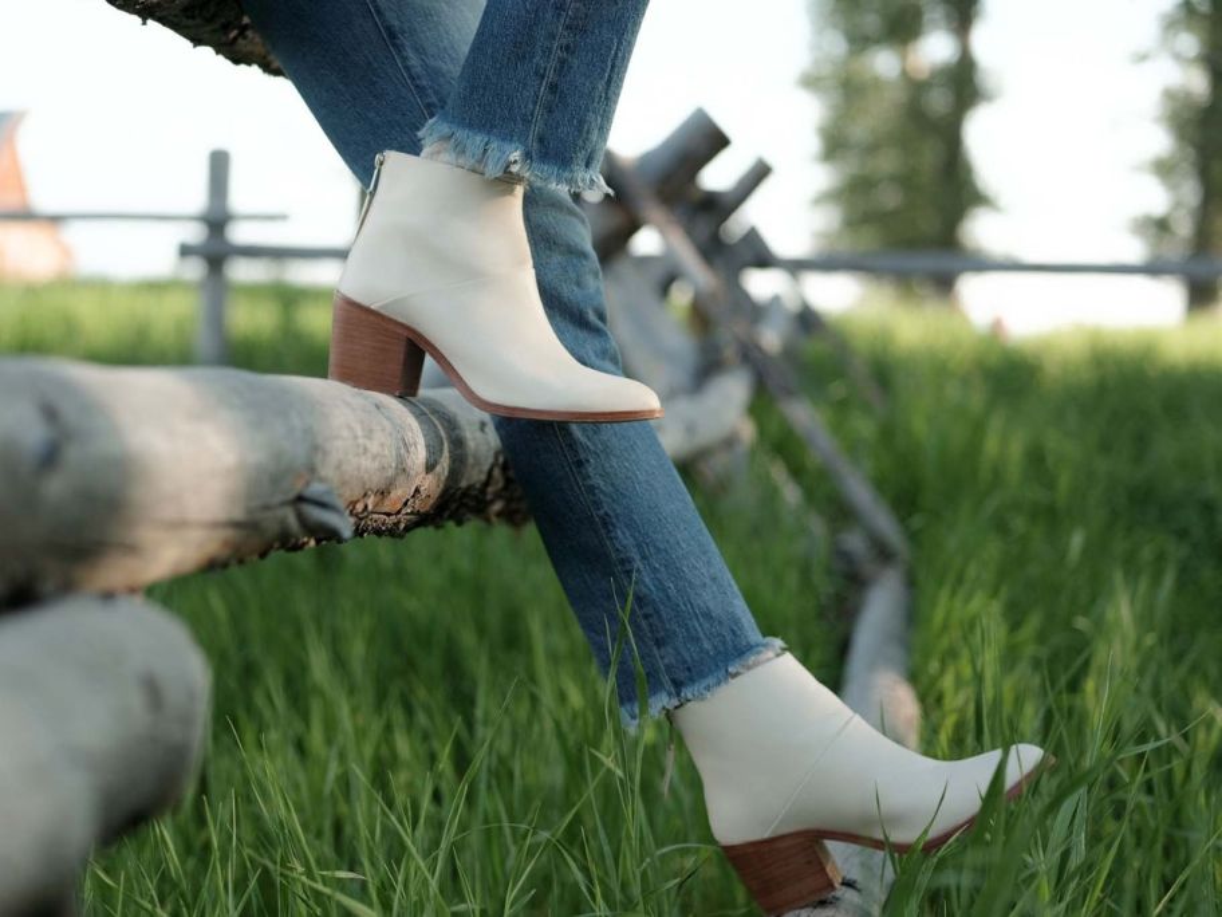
What distance is the white ankle boot at 460,302 from the camera at? -> Close to 1.42 meters.
the depth at the boot sole at 405,359? -> Close to 1.46 meters.
What's the front-to-back distance from pixel 170,778 to pixel 584,597, relative to the camera? -> About 0.46 meters.
